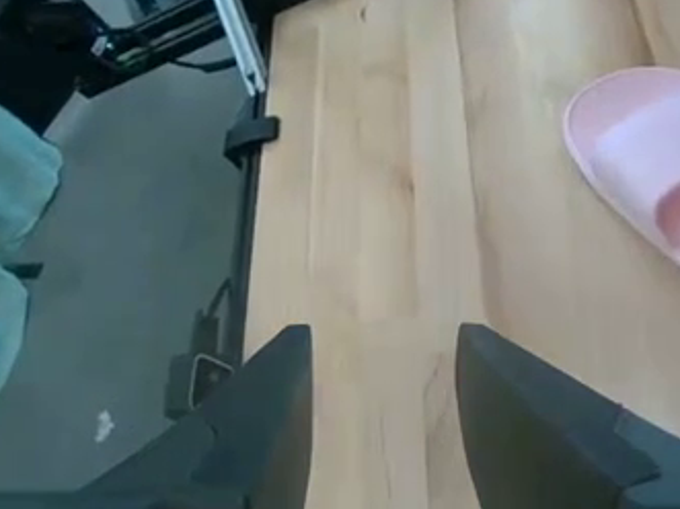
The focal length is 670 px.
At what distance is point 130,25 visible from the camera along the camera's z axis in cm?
81.3

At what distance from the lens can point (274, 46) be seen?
692 mm

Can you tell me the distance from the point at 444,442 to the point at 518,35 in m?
0.324

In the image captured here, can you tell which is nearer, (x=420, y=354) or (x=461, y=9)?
(x=420, y=354)

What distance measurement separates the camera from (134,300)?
75.61 inches

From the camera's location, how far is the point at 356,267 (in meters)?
0.512

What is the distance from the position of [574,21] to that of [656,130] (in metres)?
0.173

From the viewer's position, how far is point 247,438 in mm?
68

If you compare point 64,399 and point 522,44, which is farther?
point 64,399

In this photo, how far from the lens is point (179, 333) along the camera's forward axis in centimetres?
175.1

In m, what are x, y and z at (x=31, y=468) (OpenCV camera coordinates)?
(-0.840, 0.585, 1.823)

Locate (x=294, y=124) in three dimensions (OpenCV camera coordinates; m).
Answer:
(-0.042, -0.122, 0.622)

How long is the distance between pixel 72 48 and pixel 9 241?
1711 mm

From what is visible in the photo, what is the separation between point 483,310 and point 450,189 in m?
0.103

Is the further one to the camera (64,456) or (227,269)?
(64,456)

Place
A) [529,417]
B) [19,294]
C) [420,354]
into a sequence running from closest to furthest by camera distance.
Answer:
[529,417] < [420,354] < [19,294]

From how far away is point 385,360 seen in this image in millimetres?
465

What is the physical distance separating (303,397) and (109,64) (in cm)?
80.4

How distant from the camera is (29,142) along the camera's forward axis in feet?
7.784

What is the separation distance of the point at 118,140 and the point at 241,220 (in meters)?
1.923

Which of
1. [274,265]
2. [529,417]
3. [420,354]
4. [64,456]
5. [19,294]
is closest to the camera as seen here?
[529,417]

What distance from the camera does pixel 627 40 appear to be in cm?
48.2

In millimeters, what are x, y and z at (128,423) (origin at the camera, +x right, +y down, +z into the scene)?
(-542, 433, 1719)
